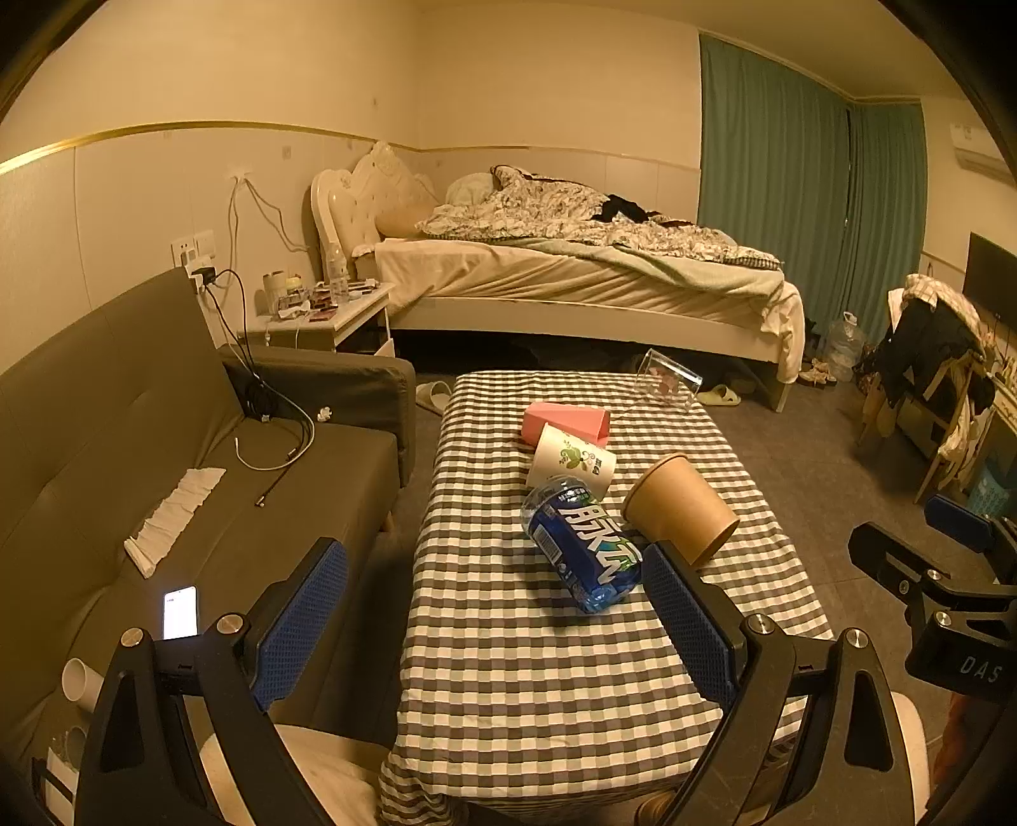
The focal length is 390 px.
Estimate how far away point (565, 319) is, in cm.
146.2
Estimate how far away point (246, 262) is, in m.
1.011
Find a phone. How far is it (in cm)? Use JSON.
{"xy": [178, 603], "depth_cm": 44.2}
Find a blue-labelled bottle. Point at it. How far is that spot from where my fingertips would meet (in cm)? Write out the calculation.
Where the fingertips would meet: pixel (493, 537), depth ≈ 13.1 cm
Blue-labelled bottle: pixel (570, 526), depth ≈ 29.8 cm
Forward = object depth - fingertip depth = 29.8 - 13.1 = 16.7 cm
Right of the fingertips ≈ 6.0 cm
Down from the fingertips ≈ 3.7 cm
Total distance = √(forward² + right² + down²) = √(16.7² + 6.0² + 3.7²) = 18.1 cm
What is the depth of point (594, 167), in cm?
226.5
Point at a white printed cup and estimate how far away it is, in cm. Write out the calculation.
Location: (563, 454)
Edge pixels: (535, 454), (611, 478)
Size in pixels = √((611 - 535)² + (478 - 454)²) = 80 px
Real size ≈ 8.1 cm
Depth = focal length × real size / size in pixels = 390 × 8.1 / 80 = 39.5 cm
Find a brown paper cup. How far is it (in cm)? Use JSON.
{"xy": [672, 503], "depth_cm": 30.7}
